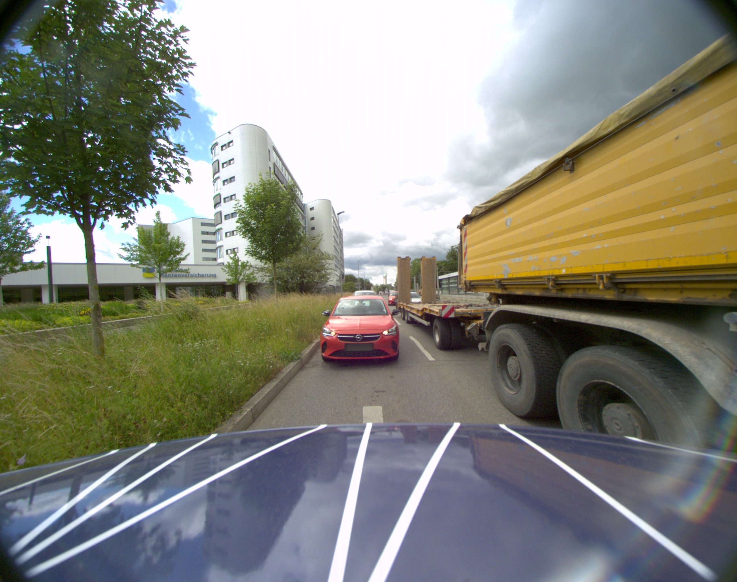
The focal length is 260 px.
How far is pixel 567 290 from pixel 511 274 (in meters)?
0.71

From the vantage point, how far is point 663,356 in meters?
1.51

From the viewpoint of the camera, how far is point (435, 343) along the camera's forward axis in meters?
6.78

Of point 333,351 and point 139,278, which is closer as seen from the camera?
point 333,351

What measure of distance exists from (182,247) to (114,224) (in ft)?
54.1

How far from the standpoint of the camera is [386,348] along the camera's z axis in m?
5.09

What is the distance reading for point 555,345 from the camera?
2838mm

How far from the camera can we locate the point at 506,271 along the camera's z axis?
2.86m

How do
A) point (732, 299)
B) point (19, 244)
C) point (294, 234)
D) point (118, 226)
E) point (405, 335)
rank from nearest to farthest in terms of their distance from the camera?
point (732, 299) < point (118, 226) < point (405, 335) < point (294, 234) < point (19, 244)

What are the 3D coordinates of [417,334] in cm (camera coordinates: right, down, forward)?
(177, 150, 963)

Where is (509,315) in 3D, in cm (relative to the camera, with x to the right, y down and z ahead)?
(199, 31, 370)

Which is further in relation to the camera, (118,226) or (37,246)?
(37,246)

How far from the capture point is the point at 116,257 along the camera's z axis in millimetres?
15638

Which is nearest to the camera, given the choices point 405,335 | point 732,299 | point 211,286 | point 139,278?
point 732,299

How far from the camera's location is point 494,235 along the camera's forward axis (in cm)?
312

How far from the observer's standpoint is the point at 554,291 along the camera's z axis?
2162 mm

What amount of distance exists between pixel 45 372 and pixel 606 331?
23.5 feet

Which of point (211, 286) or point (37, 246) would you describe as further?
point (211, 286)

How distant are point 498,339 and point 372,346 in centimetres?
261

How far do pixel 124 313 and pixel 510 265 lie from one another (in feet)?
67.6

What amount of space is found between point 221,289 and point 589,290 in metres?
49.5

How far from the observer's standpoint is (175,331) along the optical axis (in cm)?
632

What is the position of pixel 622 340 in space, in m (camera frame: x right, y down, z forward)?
(1.82, 0.33, 1.86)
